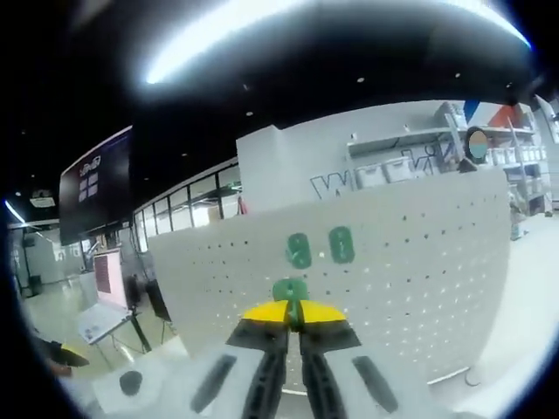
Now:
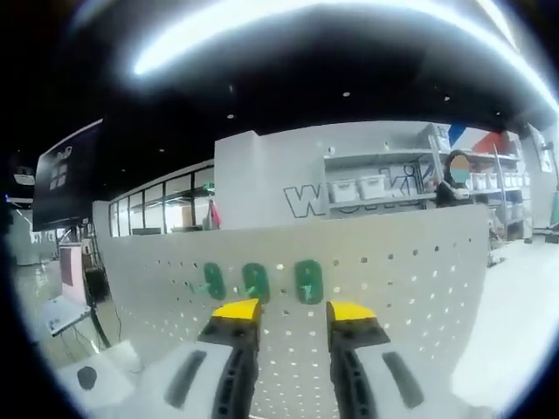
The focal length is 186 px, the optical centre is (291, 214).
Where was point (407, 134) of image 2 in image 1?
[424, 115]
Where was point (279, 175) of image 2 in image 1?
[304, 165]
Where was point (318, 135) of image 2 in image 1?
[338, 123]
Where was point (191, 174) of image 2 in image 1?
[215, 174]
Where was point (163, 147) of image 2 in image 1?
[186, 151]
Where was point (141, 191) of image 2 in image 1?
[166, 197]
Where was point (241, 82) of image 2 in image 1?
[255, 79]
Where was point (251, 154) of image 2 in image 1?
[274, 149]
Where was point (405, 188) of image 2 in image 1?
[428, 168]
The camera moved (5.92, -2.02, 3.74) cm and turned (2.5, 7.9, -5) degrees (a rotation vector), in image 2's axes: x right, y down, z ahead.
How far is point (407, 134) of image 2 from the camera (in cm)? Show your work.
In image 1: (424, 115)
Lens distortion: too large to triangulate
Depth by eye ≈ 235.8 cm
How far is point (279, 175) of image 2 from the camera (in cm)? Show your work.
In image 1: (304, 165)
Lens distortion: small
Without the rotation = (304, 165) rotated by (-2.5, -7.9, 5) degrees = (282, 174)
Disparity in x = 282 - 279 = 3 px, too small to triangulate
Depth by eye ≈ 277.2 cm
